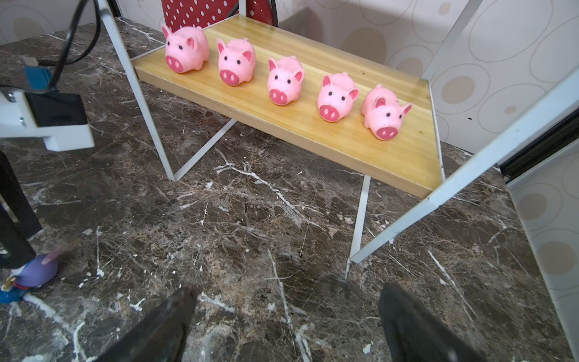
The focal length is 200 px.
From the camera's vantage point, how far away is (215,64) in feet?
0.688

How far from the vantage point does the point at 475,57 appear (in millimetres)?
408

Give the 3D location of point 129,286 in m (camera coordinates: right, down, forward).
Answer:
(-0.175, 0.109, 0.222)

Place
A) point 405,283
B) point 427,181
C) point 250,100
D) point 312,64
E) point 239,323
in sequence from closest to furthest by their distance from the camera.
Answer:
point 427,181 → point 250,100 → point 239,323 → point 312,64 → point 405,283

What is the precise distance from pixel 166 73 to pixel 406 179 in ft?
0.744

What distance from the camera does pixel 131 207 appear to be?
10.78 inches

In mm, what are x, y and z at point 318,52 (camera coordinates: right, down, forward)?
(40, -158, 271)

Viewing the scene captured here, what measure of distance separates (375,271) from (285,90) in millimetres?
246

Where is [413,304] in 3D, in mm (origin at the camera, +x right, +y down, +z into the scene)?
(48, 44, 77)

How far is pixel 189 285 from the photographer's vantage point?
0.759 ft

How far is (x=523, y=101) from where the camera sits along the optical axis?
0.419m

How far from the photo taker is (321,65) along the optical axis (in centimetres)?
24.9

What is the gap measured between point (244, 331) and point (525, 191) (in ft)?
2.120

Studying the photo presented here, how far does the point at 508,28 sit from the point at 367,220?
0.420m

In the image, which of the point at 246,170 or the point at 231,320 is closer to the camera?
the point at 231,320

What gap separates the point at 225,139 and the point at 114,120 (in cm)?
19.8

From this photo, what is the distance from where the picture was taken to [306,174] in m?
0.359

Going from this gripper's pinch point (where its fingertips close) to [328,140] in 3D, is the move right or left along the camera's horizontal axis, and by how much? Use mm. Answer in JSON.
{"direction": "right", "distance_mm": 32}

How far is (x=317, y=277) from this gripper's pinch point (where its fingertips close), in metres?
0.180

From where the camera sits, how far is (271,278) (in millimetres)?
250

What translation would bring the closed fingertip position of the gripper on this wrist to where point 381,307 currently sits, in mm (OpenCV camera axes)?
(44, 7, 2)

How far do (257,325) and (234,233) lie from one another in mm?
105

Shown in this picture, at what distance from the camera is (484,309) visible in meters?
0.269

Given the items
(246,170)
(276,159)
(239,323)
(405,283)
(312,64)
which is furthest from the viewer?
(276,159)

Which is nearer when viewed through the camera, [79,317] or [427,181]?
[427,181]

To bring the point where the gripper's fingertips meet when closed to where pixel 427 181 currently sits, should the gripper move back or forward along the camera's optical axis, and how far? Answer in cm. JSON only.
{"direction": "forward", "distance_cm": 6.1}

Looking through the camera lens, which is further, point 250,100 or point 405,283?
point 405,283
